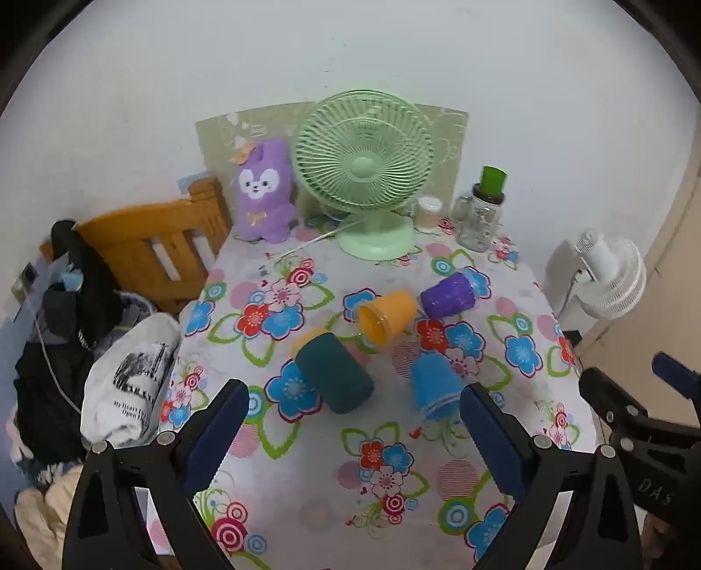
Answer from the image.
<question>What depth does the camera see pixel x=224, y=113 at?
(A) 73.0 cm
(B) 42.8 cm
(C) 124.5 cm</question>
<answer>(B) 42.8 cm</answer>
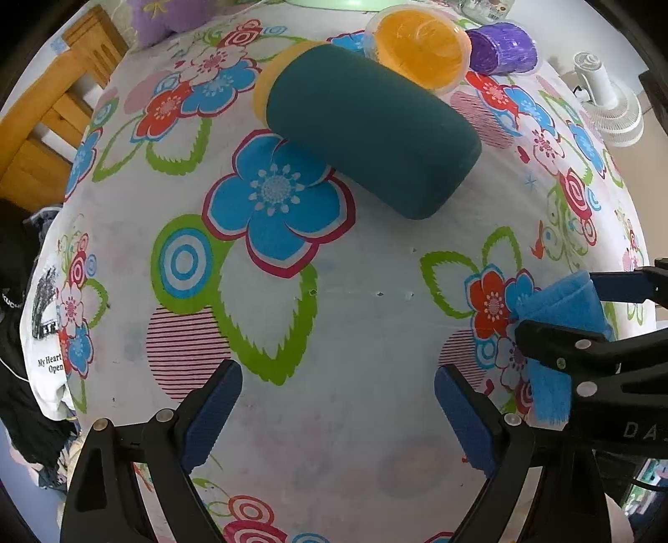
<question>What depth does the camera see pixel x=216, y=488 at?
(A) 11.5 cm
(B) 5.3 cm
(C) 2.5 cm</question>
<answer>(A) 11.5 cm</answer>
